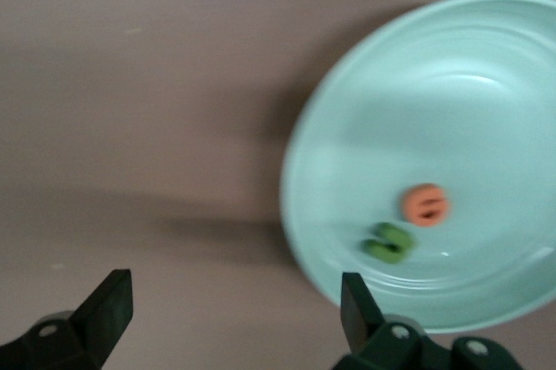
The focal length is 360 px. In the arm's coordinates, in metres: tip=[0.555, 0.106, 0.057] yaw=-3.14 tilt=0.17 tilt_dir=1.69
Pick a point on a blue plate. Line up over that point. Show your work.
Blue plate: pixel (442, 100)
Spot straight below the gripper: (242, 218)
Error right in the picture ≈ 0.114 m
Error up in the picture ≈ 0.073 m
Picture right, in the arm's axes = (cos(yaw), sin(yaw)) = (cos(-3.14), sin(-3.14)) = (-1.000, -0.002)
Picture up, in the arm's axes = (-sin(yaw), cos(yaw)) = (0.002, -1.000)
Move = error right * picture right + error up * picture up = 0.114 * (-1.000, -0.002) + 0.073 * (0.002, -1.000) = (-0.114, -0.073) m
Goal = tip + move = (0.555, 0.106) + (-0.114, -0.073) = (0.441, 0.033) m
Distance to move = sqrt((-0.114)^2 + (-0.073)^2) = 0.135 m
Already lined up (within 0.02 m)? 0.135 >= 0.02, so no
